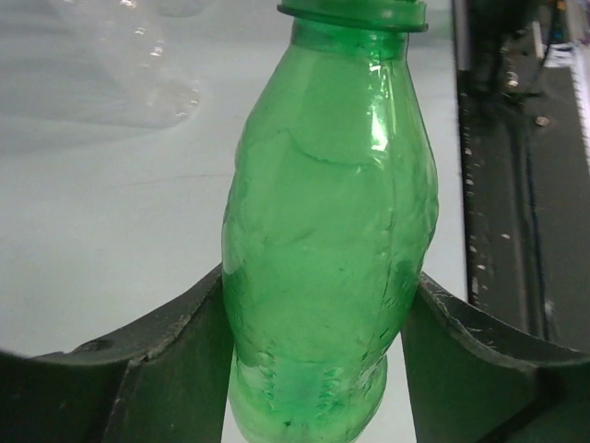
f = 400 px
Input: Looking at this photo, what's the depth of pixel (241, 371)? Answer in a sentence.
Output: The distance from the camera to pixel (241, 371) is 0.120 metres.
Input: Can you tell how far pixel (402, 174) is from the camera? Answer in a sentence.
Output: As far as I can tell, pixel (402, 174) is 0.090 metres from the camera.
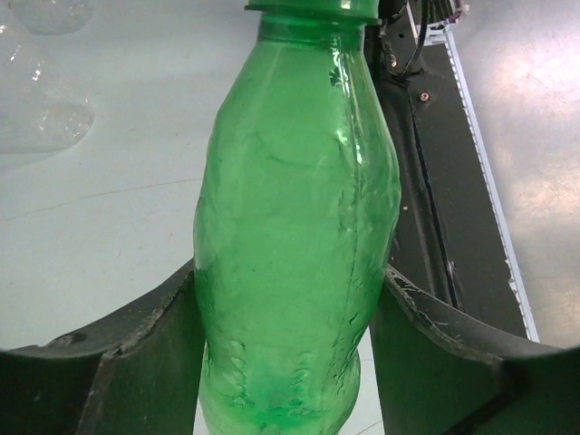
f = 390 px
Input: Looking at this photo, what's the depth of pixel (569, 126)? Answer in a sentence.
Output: The distance from the camera to pixel (569, 126) is 0.415 metres.
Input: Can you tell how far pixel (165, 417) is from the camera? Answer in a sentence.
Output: As far as I can tell, pixel (165, 417) is 0.092 metres from the camera.
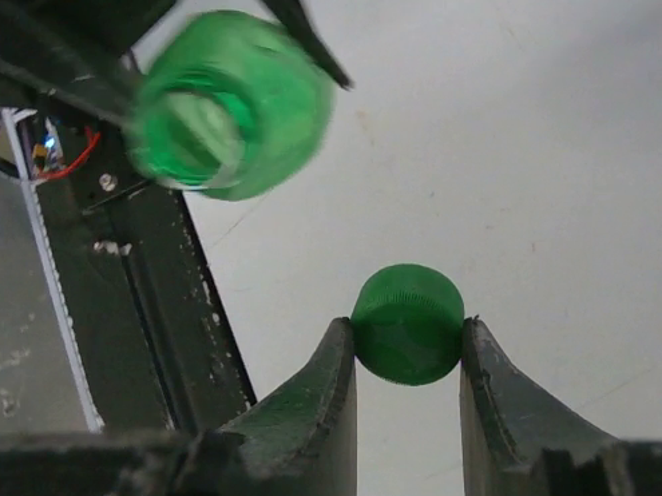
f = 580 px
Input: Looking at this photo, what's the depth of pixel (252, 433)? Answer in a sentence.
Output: The distance from the camera to pixel (252, 433) is 0.079 metres.
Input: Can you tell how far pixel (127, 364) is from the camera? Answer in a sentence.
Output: As far as I can tell, pixel (127, 364) is 0.487 metres from the camera.
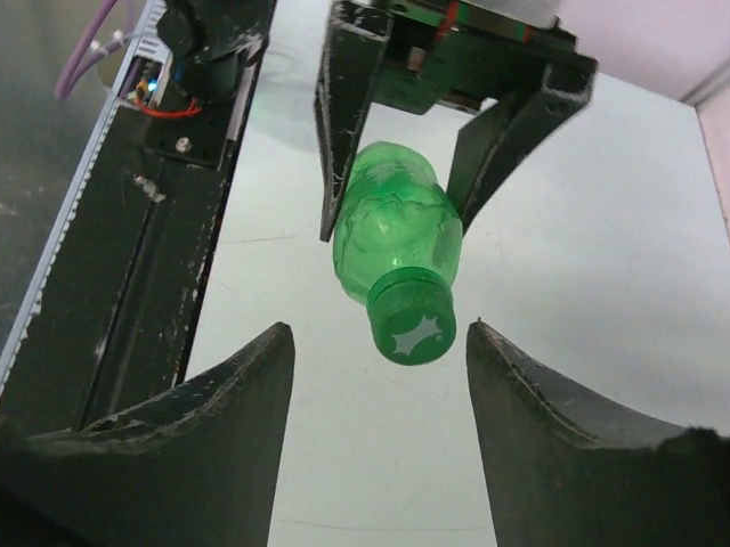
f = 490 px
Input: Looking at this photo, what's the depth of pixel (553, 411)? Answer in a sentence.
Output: The distance from the camera to pixel (553, 411) is 0.080 metres.
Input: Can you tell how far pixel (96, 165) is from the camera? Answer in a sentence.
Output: As far as I can tell, pixel (96, 165) is 0.462 metres from the camera.
